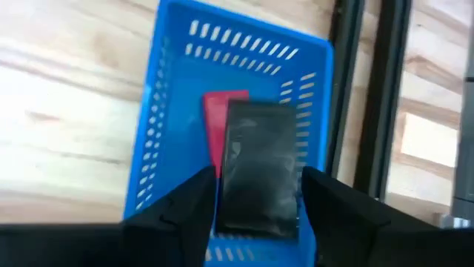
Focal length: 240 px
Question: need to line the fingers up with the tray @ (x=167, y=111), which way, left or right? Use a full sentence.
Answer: In the photo, the tray @ (x=167, y=111) is found to the left of the gripper.

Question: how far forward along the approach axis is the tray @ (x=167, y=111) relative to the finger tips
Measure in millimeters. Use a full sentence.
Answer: The forward distance from the fingertips along the gripper's axis to the tray @ (x=167, y=111) is 81 mm.

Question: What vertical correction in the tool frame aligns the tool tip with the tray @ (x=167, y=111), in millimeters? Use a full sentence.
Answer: In the gripper frame, the vertical correction needed to align with the tray @ (x=167, y=111) is 8 mm up.

